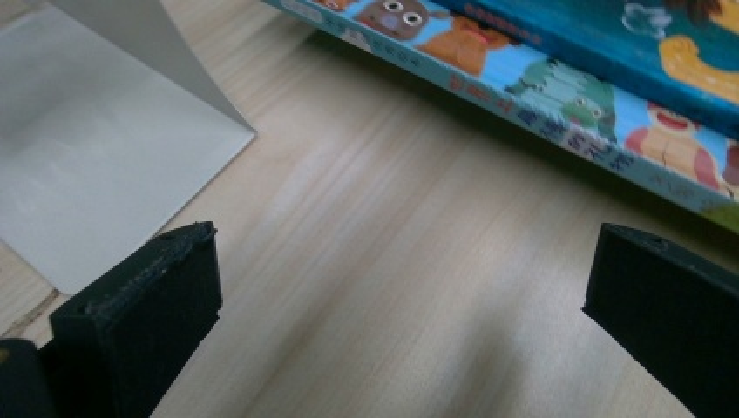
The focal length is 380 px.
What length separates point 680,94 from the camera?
0.112m

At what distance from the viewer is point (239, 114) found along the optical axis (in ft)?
0.491

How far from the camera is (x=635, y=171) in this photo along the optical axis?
4.35 inches

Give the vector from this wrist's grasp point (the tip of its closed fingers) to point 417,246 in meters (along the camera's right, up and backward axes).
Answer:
(0.007, -0.006, -0.020)

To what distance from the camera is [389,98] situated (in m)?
0.163

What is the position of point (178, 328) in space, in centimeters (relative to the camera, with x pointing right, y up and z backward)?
(-3.4, -2.2, -6.8)

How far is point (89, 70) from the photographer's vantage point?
165 millimetres

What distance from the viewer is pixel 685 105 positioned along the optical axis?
0.369 feet

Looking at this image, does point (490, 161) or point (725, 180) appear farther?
point (490, 161)

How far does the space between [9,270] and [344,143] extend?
12.4cm

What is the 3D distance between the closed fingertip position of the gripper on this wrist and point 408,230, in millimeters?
23

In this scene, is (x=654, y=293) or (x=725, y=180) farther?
(x=725, y=180)

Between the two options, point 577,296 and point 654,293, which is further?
point 577,296

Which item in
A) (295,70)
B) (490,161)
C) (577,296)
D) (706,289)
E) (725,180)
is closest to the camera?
(706,289)

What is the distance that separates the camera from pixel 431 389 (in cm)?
11.3

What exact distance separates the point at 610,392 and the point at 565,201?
6.5 cm

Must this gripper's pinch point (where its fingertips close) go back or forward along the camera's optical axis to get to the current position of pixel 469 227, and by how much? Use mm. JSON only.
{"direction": "forward", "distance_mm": 23}

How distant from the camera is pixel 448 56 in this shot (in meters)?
0.126

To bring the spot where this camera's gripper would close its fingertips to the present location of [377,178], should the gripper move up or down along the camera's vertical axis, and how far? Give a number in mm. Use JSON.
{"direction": "up", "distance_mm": 19}

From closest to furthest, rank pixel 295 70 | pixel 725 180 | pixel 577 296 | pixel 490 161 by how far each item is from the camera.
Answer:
pixel 725 180
pixel 577 296
pixel 490 161
pixel 295 70

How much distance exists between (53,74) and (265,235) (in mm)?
126

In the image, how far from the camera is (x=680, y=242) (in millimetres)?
134

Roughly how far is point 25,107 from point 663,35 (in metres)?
0.243

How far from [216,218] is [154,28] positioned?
71 millimetres

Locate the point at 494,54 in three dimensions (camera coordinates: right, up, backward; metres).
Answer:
(0.042, 0.052, -0.126)

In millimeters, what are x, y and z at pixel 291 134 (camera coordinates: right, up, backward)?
(-32, 30, -154)

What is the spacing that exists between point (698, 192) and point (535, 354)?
65 mm
